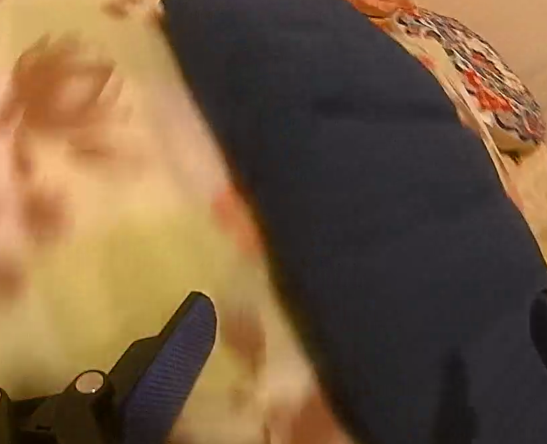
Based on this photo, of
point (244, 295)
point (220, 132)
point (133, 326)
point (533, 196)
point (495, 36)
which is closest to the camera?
point (133, 326)

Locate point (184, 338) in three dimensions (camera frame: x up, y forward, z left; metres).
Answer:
(-0.028, 0.095, 0.022)

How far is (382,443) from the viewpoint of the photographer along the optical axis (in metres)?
0.113

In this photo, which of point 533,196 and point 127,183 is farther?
point 533,196

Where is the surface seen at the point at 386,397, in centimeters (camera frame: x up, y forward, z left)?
(-5.5, 11.6, -3.2)

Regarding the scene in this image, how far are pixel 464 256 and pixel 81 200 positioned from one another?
128 mm

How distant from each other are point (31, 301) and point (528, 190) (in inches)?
30.13

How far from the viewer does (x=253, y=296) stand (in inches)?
4.81

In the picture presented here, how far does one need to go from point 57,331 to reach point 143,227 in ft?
0.126

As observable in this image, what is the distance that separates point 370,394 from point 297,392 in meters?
0.022

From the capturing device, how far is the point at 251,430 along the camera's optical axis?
100 millimetres

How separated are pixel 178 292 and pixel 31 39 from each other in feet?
0.326

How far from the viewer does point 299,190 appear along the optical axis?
0.139 meters

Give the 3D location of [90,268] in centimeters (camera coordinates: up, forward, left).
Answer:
(-1.2, 9.7, 4.7)

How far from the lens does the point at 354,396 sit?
119mm

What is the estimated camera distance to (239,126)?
5.82 inches

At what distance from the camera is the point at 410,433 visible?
111 millimetres

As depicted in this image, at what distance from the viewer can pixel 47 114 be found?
0.109 metres

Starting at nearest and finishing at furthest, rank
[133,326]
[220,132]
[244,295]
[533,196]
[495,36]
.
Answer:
[133,326] → [244,295] → [220,132] → [533,196] → [495,36]

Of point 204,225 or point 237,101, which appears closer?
point 204,225

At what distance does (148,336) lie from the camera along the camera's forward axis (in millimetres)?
99

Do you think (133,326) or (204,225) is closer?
(133,326)

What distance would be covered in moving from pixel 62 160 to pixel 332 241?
8.8 centimetres
